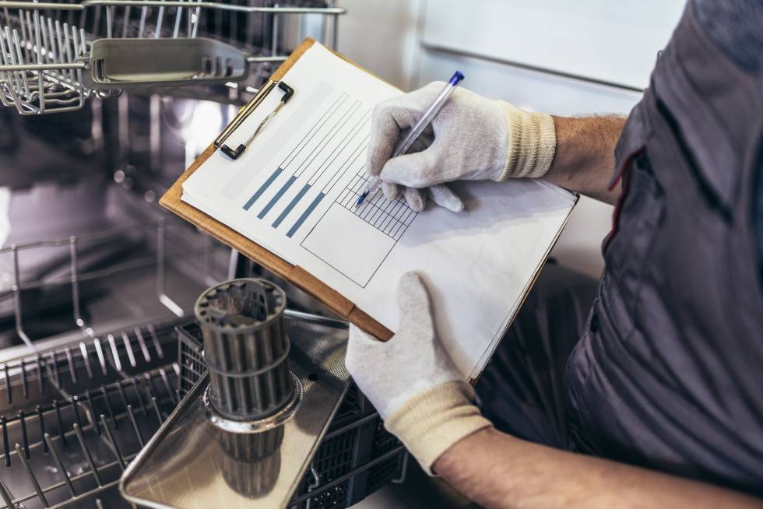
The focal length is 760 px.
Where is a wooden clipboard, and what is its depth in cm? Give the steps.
Location: (259, 250)
Opposite edges: (208, 148), (385, 339)
Apparent size = √((385 − 208)² + (339 − 148)²) = 260 px
True size ≈ 21.5 cm
Depth = focal length × true size / apparent size = 760 × 21.5 / 260 = 62.8 cm
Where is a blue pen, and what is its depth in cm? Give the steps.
Location: (417, 128)
Opposite edges: (356, 205), (461, 74)
Apparent size = √((461 − 356)² + (205 − 74)²) = 168 px
True size ≈ 14.5 cm
Depth = focal length × true size / apparent size = 760 × 14.5 / 168 = 65.6 cm
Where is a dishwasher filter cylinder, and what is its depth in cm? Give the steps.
Location: (246, 349)
Opposite edges: (238, 280), (254, 419)
Apparent size = √((254 − 238)² + (419 − 280)²) = 140 px
True size ≈ 10.0 cm
Depth = focal length × true size / apparent size = 760 × 10.0 / 140 = 54.3 cm
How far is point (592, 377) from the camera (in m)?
0.605
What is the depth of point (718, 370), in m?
0.508
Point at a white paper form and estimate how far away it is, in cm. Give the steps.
Location: (379, 230)
Opposite edges: (233, 137), (525, 289)
Apparent size = √((525 − 233)² + (289 − 137)²) = 329 px
True size ≈ 28.5 cm
Depth = focal length × true size / apparent size = 760 × 28.5 / 329 = 65.8 cm
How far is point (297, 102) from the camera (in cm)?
69.3
